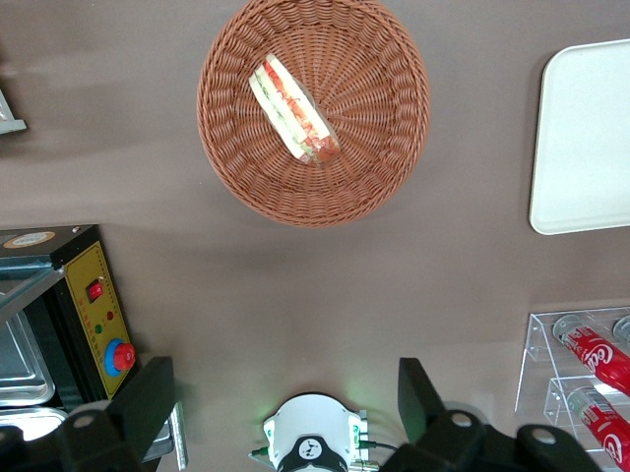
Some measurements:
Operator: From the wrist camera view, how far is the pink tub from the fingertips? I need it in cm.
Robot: I'd need a view that shows the pink tub, and this one doesn't.
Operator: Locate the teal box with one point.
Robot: I can't see the teal box here.
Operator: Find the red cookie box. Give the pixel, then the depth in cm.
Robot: The camera can't see the red cookie box from here.
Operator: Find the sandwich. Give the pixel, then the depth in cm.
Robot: <293, 110>, 43.4 centimetres
